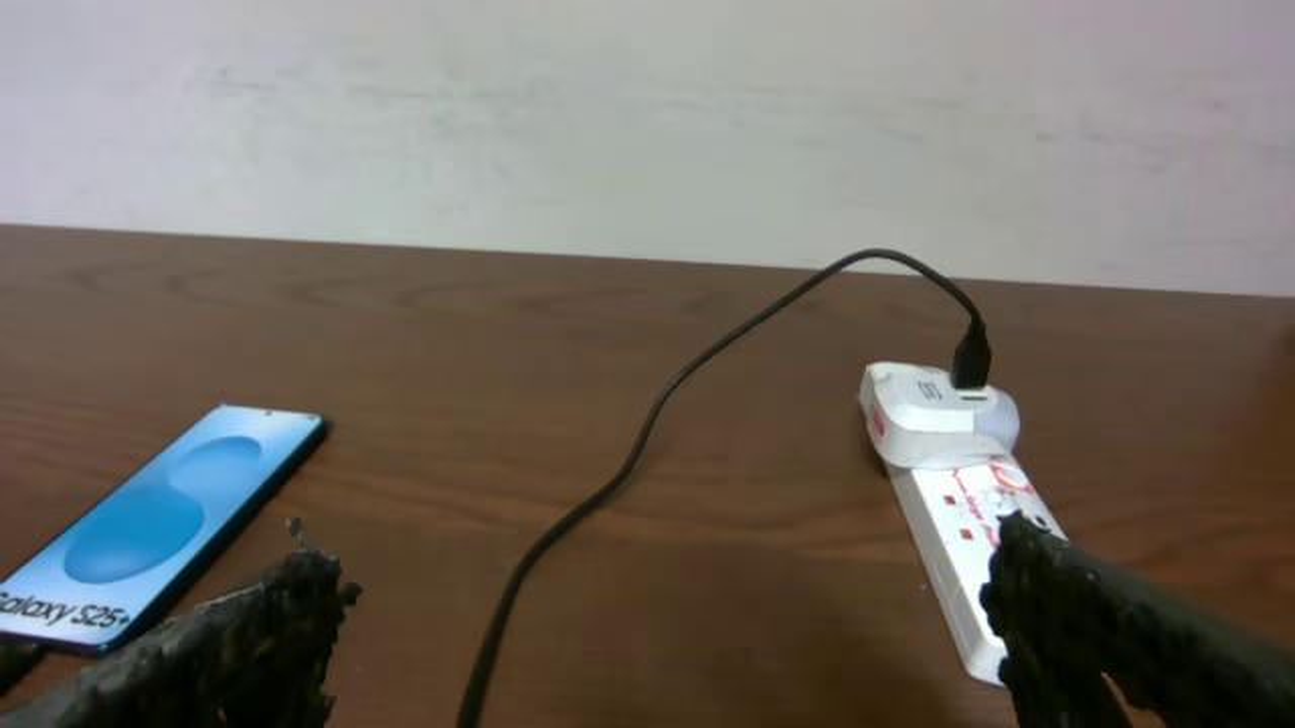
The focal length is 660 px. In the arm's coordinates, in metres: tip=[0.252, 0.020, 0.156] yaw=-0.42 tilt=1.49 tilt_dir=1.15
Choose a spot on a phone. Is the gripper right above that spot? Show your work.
Phone: at (88, 595)
Where the gripper would land: below the picture
Gap right in the picture ≈ -0.229 m
Gap up in the picture ≈ 0.122 m
Picture right, in the arm's axes = (cos(yaw), sin(yaw)) = (cos(-0.42), sin(-0.42)) = (0.913, -0.408)
Picture up, in the arm's axes = (-sin(yaw), cos(yaw)) = (0.408, 0.913)
Move = gap right × picture right + gap up × picture up = -0.229 × (0.913, -0.408) + 0.122 × (0.408, 0.913) = (-0.159, 0.205) m
Target = tip + move = (0.252, 0.020) + (-0.159, 0.205) = (0.093, 0.225) m
Distance to move = √((-0.159)² + 0.205²) = 0.259 m
Lined up (within 0.02 m)? 0.259 ≥ 0.02, so no
